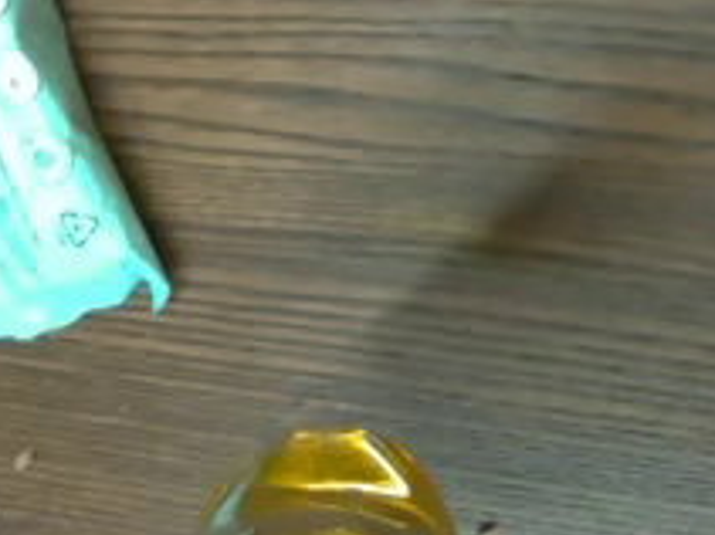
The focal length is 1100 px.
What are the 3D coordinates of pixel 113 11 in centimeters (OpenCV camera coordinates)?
(-5.8, -6.1, 26.4)

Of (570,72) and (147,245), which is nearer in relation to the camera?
(570,72)

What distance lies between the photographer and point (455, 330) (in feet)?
0.861

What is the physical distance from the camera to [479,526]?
0.273 metres

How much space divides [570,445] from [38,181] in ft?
0.459

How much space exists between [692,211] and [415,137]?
0.210 feet

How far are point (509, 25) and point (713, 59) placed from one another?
4.4cm

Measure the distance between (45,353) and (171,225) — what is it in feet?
0.175

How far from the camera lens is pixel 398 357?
268 millimetres

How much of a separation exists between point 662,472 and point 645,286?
1.80 inches

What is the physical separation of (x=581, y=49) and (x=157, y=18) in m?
0.099

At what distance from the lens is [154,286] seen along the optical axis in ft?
0.895

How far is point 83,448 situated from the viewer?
0.297 metres

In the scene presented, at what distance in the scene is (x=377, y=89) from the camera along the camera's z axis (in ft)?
0.831

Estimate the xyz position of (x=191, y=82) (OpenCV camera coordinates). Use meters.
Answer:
(-0.039, -0.044, 0.264)

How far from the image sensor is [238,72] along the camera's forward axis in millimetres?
260

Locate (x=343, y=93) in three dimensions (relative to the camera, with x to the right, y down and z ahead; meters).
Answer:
(-0.003, -0.040, 0.256)

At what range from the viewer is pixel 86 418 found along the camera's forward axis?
29.4cm

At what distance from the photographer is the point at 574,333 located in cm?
25.5

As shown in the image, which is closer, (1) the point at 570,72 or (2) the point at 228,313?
(1) the point at 570,72
